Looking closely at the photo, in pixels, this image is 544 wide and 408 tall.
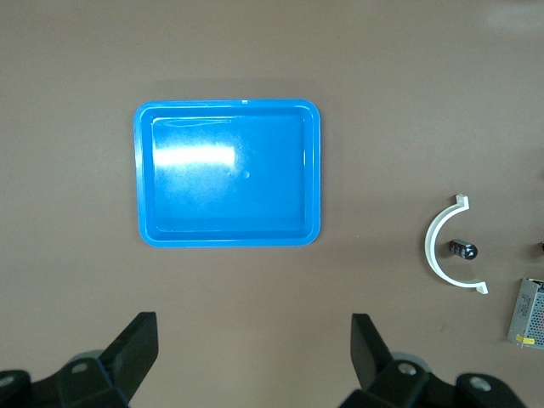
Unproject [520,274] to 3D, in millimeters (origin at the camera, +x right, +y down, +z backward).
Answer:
(492, 135, -653)

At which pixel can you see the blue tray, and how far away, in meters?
(229, 239), 0.608 meters

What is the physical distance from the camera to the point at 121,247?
62.8cm

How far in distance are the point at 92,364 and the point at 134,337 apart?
20mm

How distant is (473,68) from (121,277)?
77.5 cm

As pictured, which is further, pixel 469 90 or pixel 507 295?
pixel 507 295

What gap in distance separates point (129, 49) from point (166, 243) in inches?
14.07

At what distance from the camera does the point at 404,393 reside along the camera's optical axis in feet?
0.304

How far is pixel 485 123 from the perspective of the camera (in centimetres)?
61.9

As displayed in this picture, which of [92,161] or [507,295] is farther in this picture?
[507,295]

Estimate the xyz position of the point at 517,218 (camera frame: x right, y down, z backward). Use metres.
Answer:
(0.476, 0.022, -0.641)

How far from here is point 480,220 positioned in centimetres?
63.9

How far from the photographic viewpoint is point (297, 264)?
639 mm

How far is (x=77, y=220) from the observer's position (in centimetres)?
62.1

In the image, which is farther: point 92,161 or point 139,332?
point 92,161

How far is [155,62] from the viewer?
595 millimetres

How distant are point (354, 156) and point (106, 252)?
507 mm

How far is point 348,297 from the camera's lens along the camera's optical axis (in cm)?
64.9
